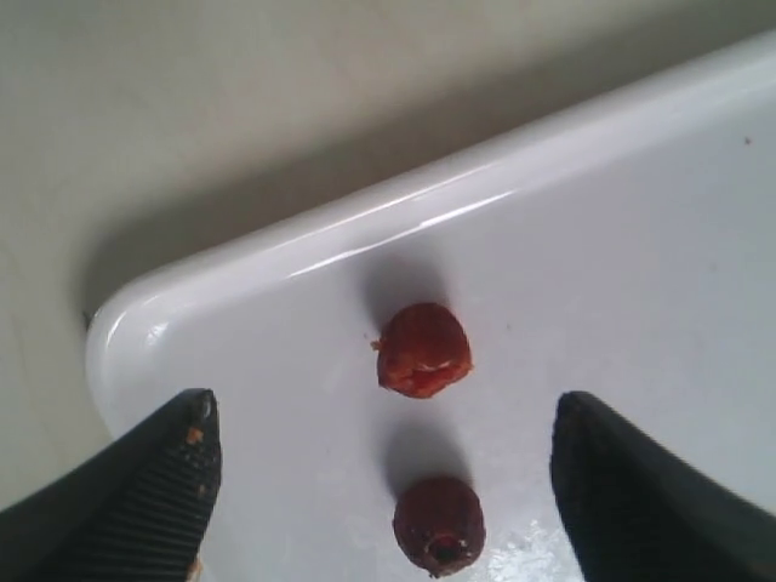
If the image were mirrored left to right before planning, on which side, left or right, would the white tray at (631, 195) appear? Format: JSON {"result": "left"}
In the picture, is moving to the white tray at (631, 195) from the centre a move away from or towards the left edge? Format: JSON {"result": "away from"}
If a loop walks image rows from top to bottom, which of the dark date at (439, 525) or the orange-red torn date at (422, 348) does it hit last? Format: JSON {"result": "the dark date"}
